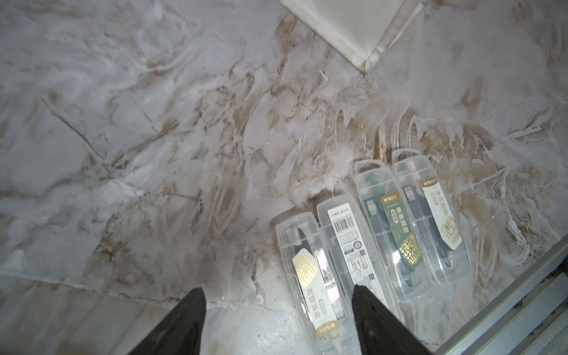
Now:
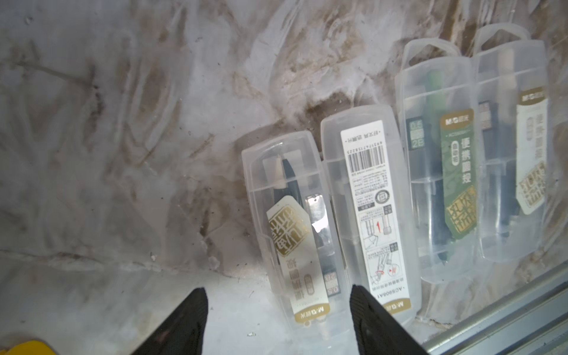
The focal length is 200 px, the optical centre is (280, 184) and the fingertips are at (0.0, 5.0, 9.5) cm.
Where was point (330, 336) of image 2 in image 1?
[342, 346]
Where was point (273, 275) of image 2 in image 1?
[299, 303]
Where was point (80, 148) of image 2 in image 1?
[188, 232]
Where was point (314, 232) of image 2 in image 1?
[321, 270]
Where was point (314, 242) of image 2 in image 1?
[322, 277]
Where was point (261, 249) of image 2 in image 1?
[290, 285]
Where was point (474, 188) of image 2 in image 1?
[412, 235]
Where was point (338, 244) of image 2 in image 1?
[337, 278]
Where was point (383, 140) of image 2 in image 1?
[351, 213]
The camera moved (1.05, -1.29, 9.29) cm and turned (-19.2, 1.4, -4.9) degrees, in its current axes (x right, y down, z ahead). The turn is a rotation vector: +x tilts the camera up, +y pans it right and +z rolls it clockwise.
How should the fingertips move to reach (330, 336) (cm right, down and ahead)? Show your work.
Match in image 1: (342, 346)
Lens distortion: small
Without the rotation = (342, 346) rotated by (19.2, -1.4, 4.9) degrees = (317, 259)
Disparity in y = 259 − 336 = -77 px
Pixels from centre = 259 − 184 = 75 px
Depth = (focal length × move down − pixels from centre × move ahead) ÷ disparity = (200 × (-1.29) − 75 × 9.29) ÷ (-77) = (-258 − 696.75) ÷ (-77) = -954.75 ÷ (-77) = 12.4 cm
Right of the camera ≈ 3.1 cm
Down from the camera ≈ 8.8 cm
From the fingertips = (right, down, depth) − fingertips = (3.1, 8.8, 12.4) − (0.0, 5.0, 9.5) = (3.1, 3.8, 2.9) cm
Between the fingers? no
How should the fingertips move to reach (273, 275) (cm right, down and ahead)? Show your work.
Match in image 1: (299, 303)
Lens distortion: small, but non-square pixels can throw off triangulation
Depth ≈ 12.2 cm
Right of the camera ≈ -0.4 cm
Down from the camera ≈ 5.2 cm
From the fingertips = (right, down, depth) − fingertips = (-0.4, 5.2, 12.2) − (0.0, 5.0, 9.5) = (-0.4, 0.2, 2.7) cm
Between the fingers? no
